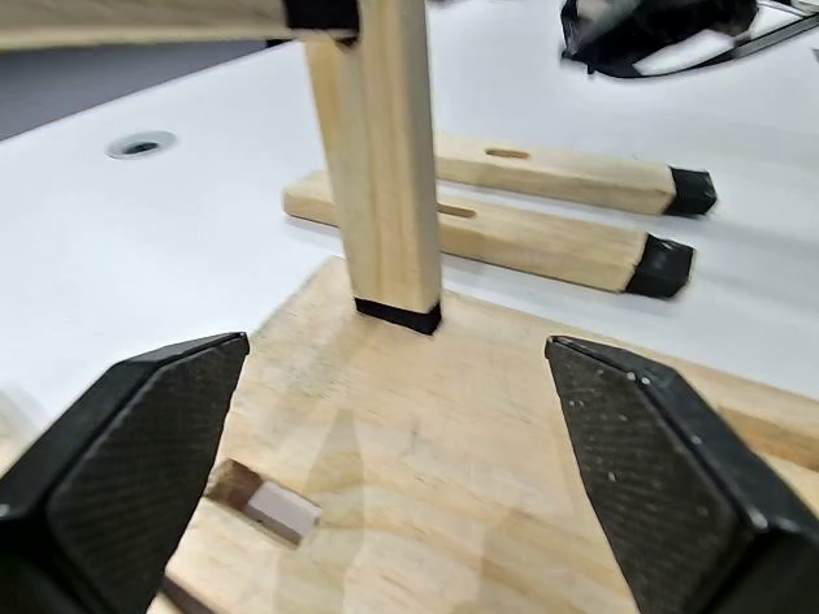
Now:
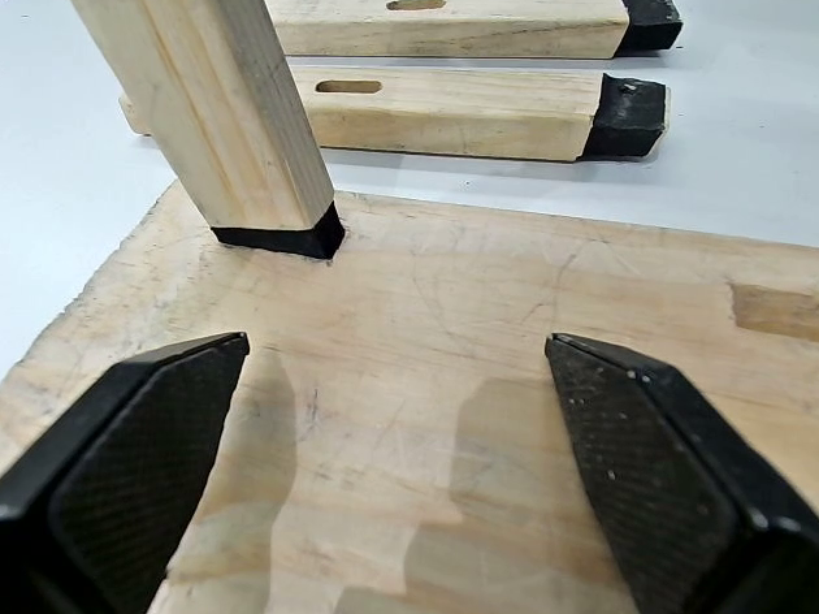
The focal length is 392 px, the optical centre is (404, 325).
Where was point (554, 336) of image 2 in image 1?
on the gripper
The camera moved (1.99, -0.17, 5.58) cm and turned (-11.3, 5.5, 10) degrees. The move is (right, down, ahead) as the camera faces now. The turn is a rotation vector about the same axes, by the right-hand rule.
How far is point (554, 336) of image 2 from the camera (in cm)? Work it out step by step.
In image 1: it moves with the camera, so can't triangulate
Depth by eye ~ 9.7 cm
